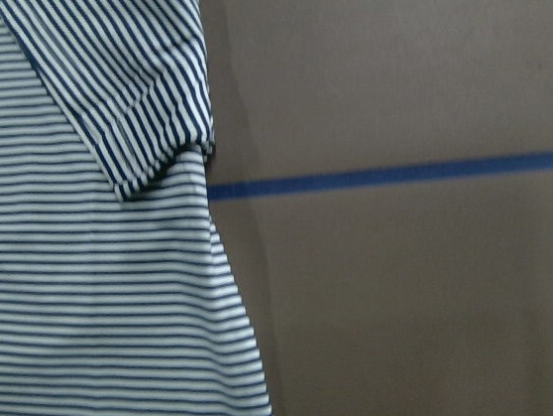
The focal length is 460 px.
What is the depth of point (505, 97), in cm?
25.1
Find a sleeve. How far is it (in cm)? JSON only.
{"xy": [117, 54], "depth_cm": 27.2}
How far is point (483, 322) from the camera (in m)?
0.245
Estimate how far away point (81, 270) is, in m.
0.268
